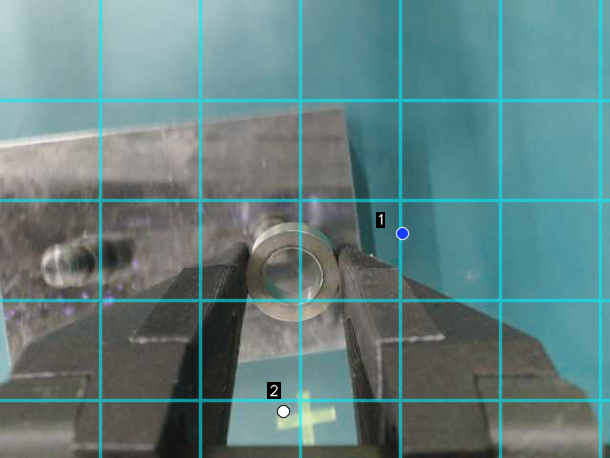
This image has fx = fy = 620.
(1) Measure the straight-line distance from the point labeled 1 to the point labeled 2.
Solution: about 97 mm
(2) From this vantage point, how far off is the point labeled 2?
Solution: about 280 mm
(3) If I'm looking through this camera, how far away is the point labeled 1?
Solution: about 279 mm
